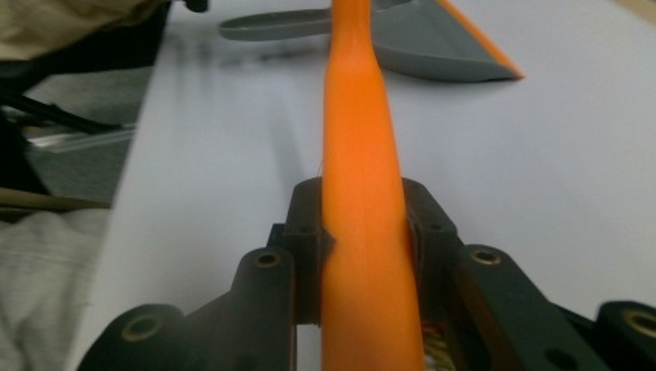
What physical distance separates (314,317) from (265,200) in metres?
0.142

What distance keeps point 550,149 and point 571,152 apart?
1.4 cm

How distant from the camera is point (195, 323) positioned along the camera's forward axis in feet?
0.202

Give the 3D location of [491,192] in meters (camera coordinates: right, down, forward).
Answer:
(0.103, 0.005, 0.211)

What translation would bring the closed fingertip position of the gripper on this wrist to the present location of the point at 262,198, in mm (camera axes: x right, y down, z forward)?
(-51, 2, 103)

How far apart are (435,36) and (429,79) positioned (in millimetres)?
75

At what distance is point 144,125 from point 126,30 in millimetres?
148

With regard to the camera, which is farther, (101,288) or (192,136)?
(192,136)

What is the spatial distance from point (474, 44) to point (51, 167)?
1.334 m

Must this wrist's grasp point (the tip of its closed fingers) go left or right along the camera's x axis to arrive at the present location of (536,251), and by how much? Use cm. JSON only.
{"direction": "right", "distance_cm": 10.6}

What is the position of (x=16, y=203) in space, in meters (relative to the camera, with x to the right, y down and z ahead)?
(-0.330, 0.020, 0.354)

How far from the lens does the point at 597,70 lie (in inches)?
11.52

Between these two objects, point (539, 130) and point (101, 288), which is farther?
point (539, 130)

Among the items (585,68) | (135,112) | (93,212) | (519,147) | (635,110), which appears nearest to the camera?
(519,147)

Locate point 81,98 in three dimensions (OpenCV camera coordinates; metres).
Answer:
(-0.980, -0.345, 1.327)

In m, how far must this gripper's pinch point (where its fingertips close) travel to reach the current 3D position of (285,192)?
0.111

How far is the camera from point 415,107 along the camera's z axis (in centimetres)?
26.9

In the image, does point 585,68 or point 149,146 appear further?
point 585,68

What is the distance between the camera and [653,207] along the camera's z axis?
0.199 meters

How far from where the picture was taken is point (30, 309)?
10.79 inches

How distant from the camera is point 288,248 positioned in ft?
0.251

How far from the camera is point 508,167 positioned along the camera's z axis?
224mm

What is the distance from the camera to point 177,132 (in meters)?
0.262

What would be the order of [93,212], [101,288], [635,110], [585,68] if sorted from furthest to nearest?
[93,212]
[585,68]
[635,110]
[101,288]

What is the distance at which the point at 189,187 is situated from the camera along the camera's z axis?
0.224m

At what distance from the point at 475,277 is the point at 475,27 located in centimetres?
36.8

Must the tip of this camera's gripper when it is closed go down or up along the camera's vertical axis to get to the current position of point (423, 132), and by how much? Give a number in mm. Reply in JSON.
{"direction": "up", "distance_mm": 46}
